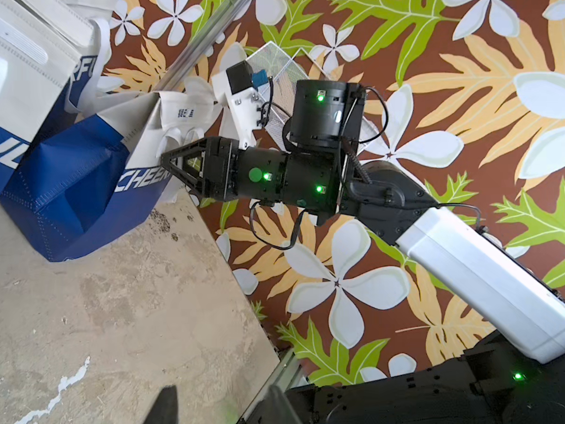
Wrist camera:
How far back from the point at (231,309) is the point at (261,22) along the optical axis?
approx. 11.6 centimetres
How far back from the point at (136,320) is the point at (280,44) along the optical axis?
approx. 32.7 centimetres
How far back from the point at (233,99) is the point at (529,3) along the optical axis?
approx. 26.4 centimetres
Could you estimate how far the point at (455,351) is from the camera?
approx. 67.7 centimetres
